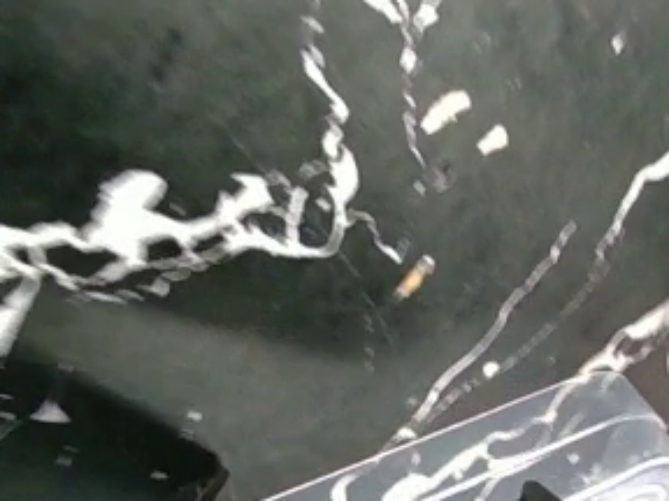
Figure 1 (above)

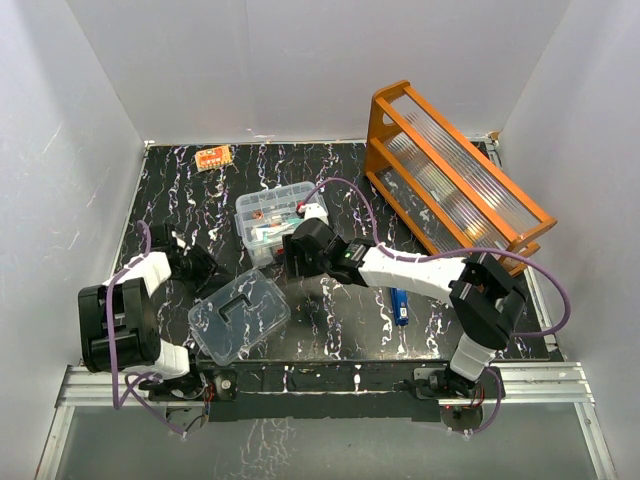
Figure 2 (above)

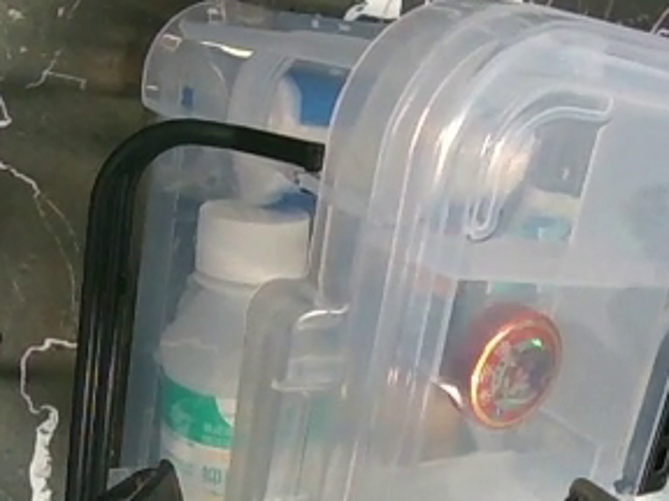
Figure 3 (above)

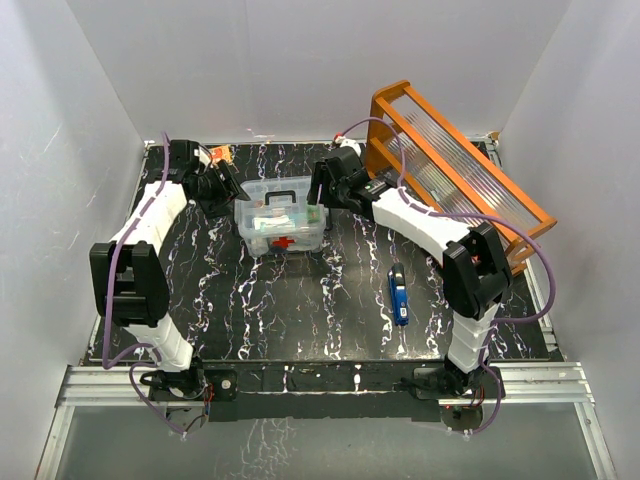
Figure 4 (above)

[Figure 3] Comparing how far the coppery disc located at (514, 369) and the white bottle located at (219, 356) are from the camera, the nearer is the coppery disc.
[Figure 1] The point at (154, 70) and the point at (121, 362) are 4 centimetres apart.
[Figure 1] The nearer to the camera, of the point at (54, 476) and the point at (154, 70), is the point at (154, 70).
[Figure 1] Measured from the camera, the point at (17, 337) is 11 centimetres away.
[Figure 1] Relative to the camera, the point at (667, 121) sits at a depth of 15 centimetres.
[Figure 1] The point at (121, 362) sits 12 centimetres from the camera.
